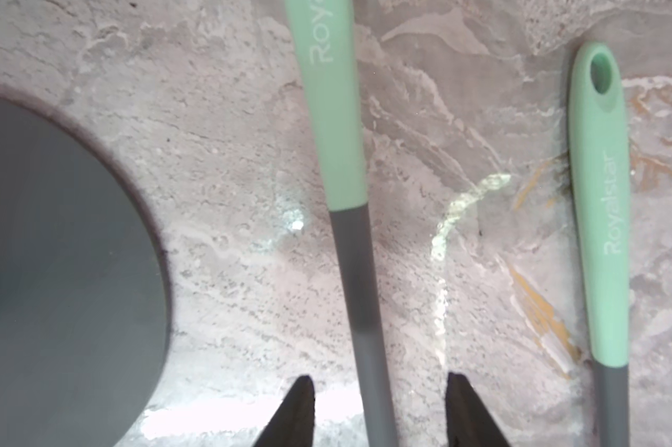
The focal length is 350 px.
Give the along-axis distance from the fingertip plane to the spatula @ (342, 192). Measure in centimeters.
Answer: ~3.4 centimeters
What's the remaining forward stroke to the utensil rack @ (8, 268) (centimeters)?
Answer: ~3.6 centimeters
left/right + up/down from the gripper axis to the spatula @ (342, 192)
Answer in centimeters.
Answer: Left by 1.2 centimeters, then up by 4.0 centimeters
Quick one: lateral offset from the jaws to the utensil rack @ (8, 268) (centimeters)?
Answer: Left by 13.0 centimeters
